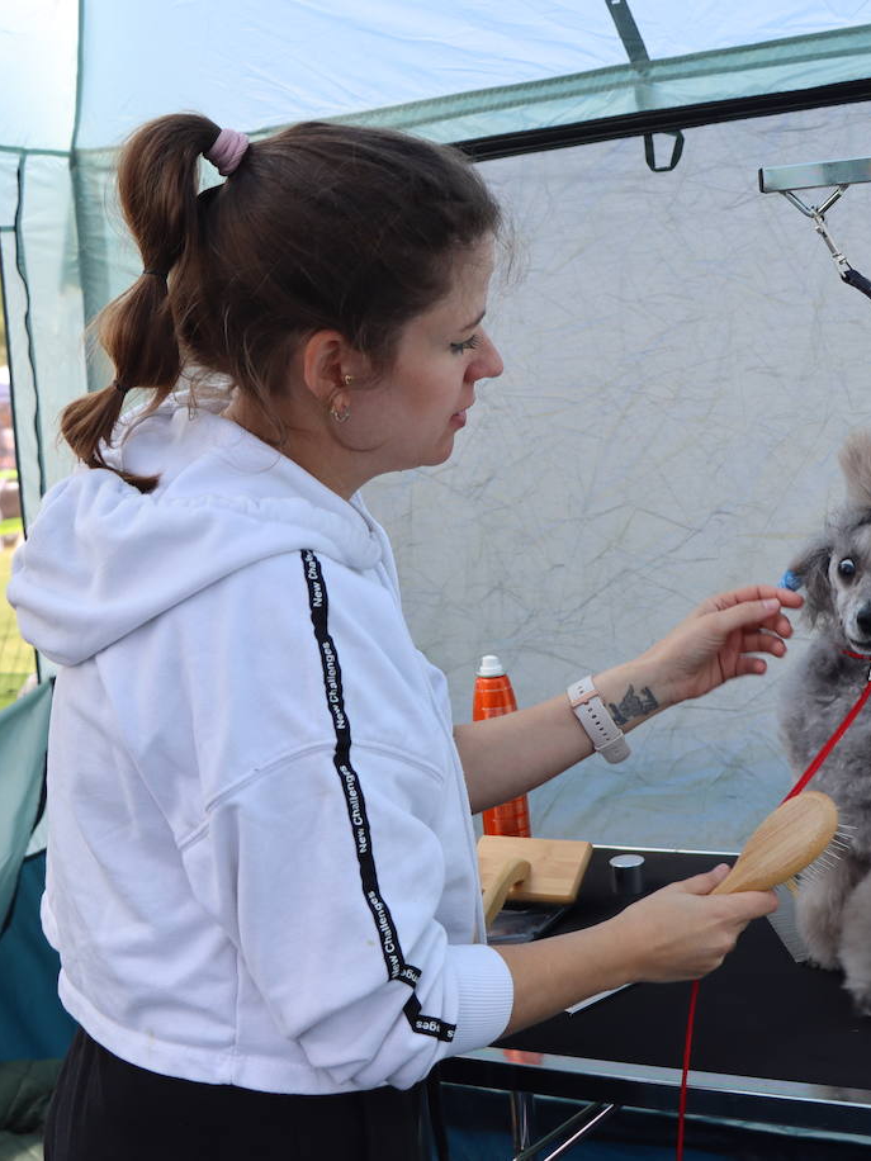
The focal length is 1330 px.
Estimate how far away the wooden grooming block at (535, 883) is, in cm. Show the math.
Edge pixels: (477, 852), (592, 852)
True size ≈ 11.0 cm
Size in pixels = 592 - 477 = 115 px
Depth = focal length * true size / size in pixels = 1330 * 11.0 / 115 = 127.2 cm
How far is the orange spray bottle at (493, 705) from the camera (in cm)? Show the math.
Edge pixels: (493, 654), (508, 837)
True size ≈ 20.2 cm
Size in pixels = sqrt((508 - 493)^2 + (837 - 654)^2) = 184 px
Depth = focal length * true size / size in pixels = 1330 * 20.2 / 184 = 146.0 cm
